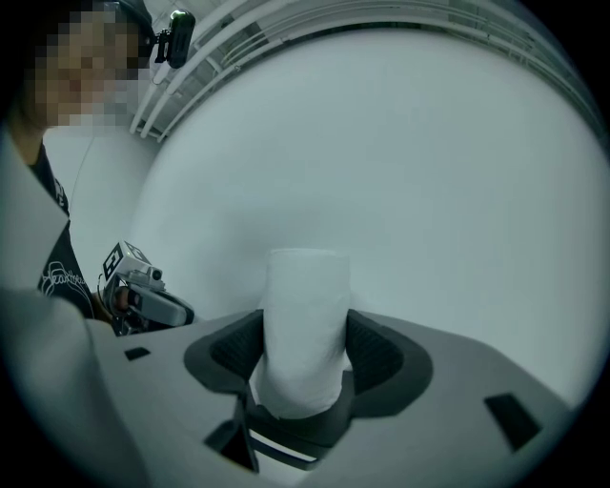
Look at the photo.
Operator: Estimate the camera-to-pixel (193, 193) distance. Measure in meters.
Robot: Approximately 0.326m.
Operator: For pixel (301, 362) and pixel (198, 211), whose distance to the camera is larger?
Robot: Pixel (198, 211).
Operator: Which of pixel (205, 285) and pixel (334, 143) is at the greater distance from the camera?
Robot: Pixel (205, 285).
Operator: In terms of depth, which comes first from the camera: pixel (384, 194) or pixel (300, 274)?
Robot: Pixel (300, 274).
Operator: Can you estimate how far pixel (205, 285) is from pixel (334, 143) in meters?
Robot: Approximately 0.333m.
